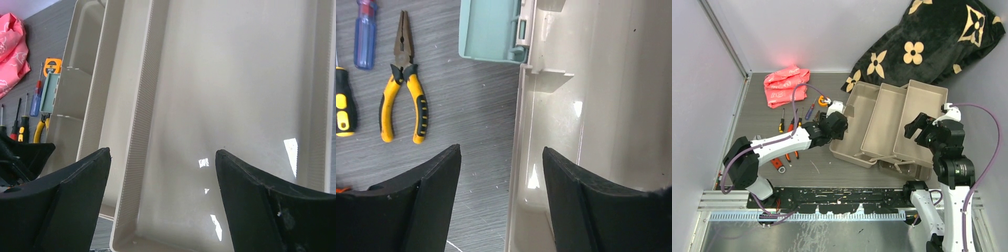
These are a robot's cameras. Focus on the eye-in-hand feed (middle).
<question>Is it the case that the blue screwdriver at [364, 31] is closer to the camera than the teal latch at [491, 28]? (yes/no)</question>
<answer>No.</answer>
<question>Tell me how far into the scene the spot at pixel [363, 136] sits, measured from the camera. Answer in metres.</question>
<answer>0.265 m.</answer>
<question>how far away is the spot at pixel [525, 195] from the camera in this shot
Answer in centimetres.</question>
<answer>26.4 cm.</answer>
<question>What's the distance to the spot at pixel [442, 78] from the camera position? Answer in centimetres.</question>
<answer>26.1 cm.</answer>
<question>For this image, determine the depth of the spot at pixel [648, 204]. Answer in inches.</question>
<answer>1.8 in.</answer>
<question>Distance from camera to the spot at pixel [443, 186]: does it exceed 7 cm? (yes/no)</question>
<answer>Yes.</answer>
